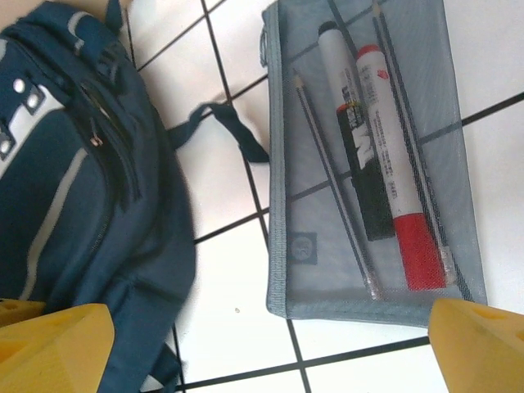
**Question:** If the robot clears objects from left to right in the image, which does it pick first, the red marker at pixel column 393, row 188 or the backpack strap at pixel column 230, row 123?
**Answer:** The backpack strap.

**Question:** Which direction, right or left, do you sweep the red marker at pixel column 393, row 188 to get it closer to the gripper, as the camera sees it?
**Answer:** Left.

**Question:** If the photo were rotated 90 degrees clockwise, which would be further left: the backpack strap at pixel column 230, row 123 or the red marker at pixel column 393, row 188?
**Answer:** The red marker.

**Question:** If the photo were a map with north at the top, would the red marker at pixel column 393, row 188 be north of the backpack strap at pixel column 230, row 123?
**Answer:** No.

